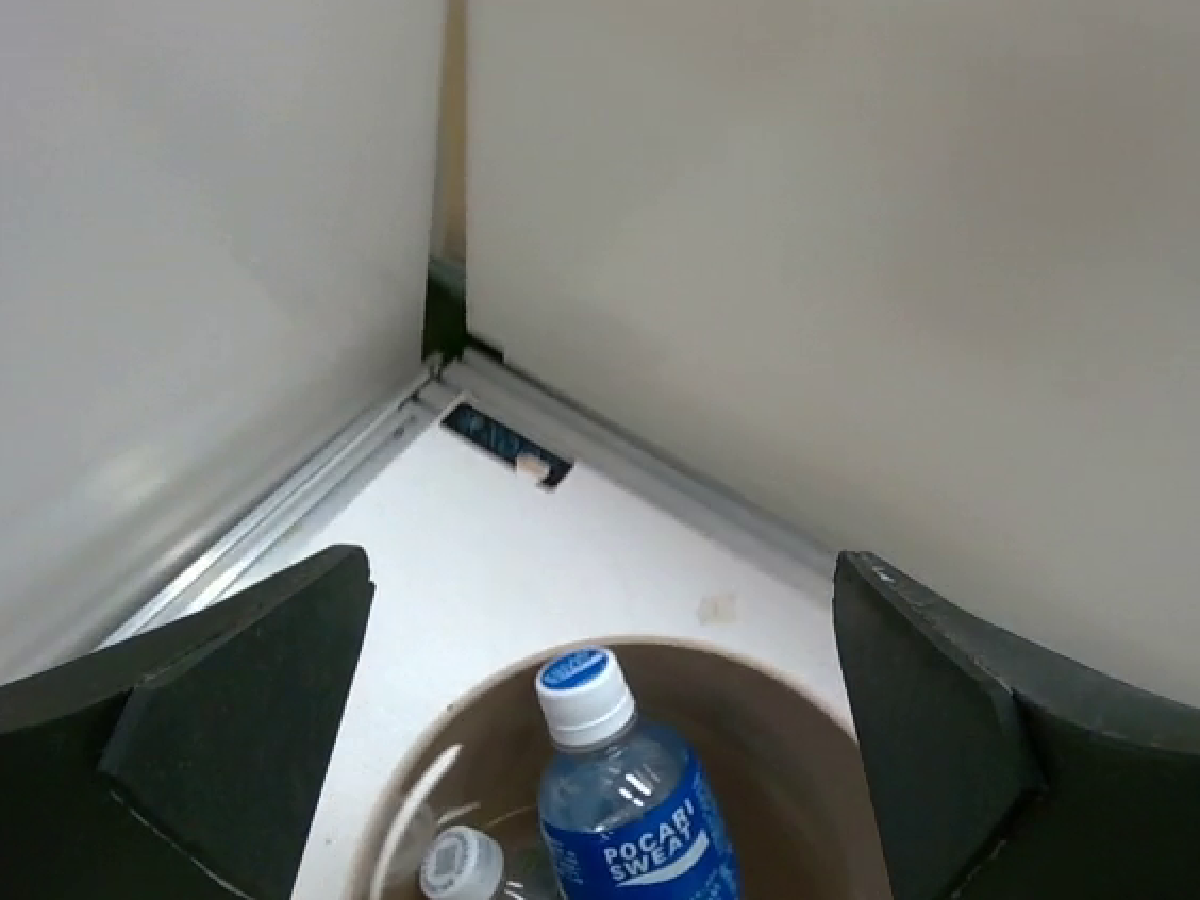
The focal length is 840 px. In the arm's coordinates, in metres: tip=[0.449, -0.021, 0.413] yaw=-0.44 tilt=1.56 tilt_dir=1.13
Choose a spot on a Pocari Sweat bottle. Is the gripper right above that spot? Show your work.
Pocari Sweat bottle: pixel (630, 822)
Going straight down, the gripper lands at: (495, 876)
Offset right in the picture ≈ 0.039 m
Offset up in the picture ≈ 0.003 m
Picture right, in the arm's axes = (cos(yaw), sin(yaw)) = (cos(-0.44), sin(-0.44)) = (0.905, -0.426)
Picture up, in the arm's axes = (-sin(yaw), cos(yaw)) = (0.426, 0.905)
Move = offset right × picture right + offset up × picture up = 0.039 × (0.905, -0.426) + 0.003 × (0.426, 0.905) = (0.037, -0.014) m
New position = tip + move = (0.449, -0.021) + (0.037, -0.014) = (0.486, -0.035) m
Length of the move = √(0.037² + (-0.014)²) = 0.040 m
Lined up (within 0.02 m)? 0.040 ≥ 0.02, so no
